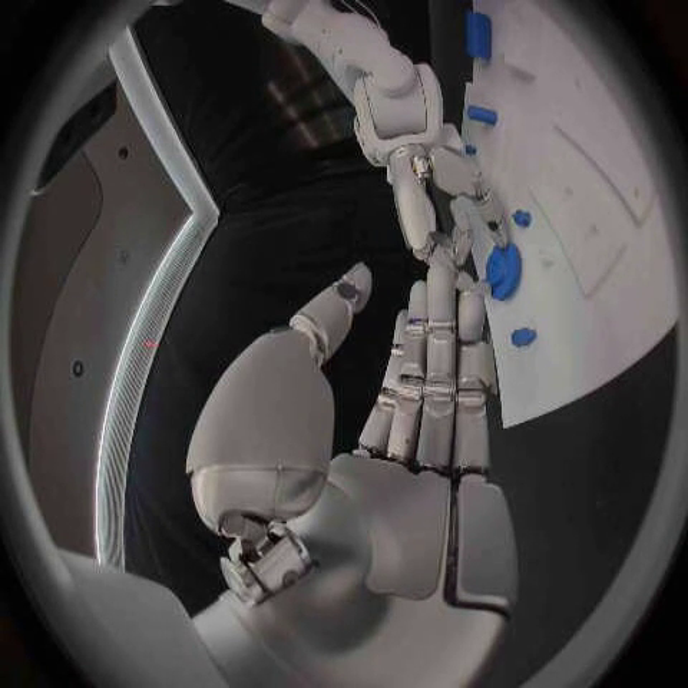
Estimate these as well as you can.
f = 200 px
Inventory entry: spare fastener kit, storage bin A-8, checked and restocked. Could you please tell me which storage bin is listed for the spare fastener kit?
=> Bin A-8
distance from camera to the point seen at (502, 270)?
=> Maybe 7.1 inches.
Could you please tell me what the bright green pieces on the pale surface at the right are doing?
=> The pieces on the pale surface are blue rather than green, and they are simply resting there.
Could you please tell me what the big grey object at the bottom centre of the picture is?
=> A robotic hand
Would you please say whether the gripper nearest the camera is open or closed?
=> The gripper is open, with its thumb held apart from its extended fingers.
